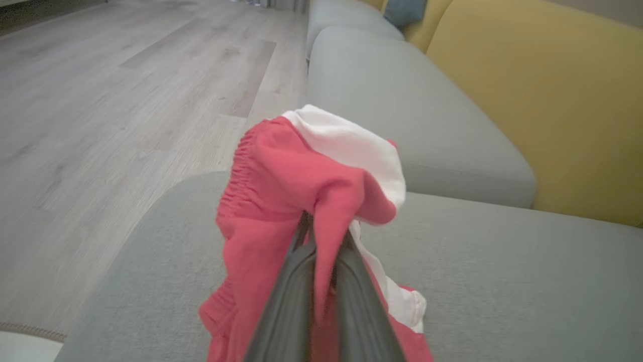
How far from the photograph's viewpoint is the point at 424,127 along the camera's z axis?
1.945ft

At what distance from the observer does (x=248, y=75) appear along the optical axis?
1443mm

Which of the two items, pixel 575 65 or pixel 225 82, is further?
pixel 225 82

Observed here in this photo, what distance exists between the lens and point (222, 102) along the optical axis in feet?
3.861

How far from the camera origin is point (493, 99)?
82.6 centimetres

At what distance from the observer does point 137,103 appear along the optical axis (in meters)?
1.037

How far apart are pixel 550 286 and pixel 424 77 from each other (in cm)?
78.7

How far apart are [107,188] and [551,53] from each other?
1339mm

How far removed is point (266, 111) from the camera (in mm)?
1191

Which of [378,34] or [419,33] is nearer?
[378,34]

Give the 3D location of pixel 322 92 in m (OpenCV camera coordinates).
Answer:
(0.002, -0.294, 0.722)

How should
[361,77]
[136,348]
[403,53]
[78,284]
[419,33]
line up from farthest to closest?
[419,33], [403,53], [361,77], [78,284], [136,348]

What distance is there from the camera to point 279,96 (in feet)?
4.374

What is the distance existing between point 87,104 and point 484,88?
5.119 ft

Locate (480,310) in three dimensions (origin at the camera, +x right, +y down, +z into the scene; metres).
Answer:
(0.173, 0.130, 0.262)

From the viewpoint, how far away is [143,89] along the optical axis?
1122 mm

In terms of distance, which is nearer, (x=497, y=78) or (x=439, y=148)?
(x=439, y=148)

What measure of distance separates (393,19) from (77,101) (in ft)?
5.738

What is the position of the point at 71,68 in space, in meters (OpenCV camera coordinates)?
(-1.229, -0.606, 1.130)

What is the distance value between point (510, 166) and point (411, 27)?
4.302ft

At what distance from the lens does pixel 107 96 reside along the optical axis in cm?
102.9

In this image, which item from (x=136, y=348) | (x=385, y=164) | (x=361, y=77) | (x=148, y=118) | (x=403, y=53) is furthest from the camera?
(x=403, y=53)

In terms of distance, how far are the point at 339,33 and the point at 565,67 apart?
851mm
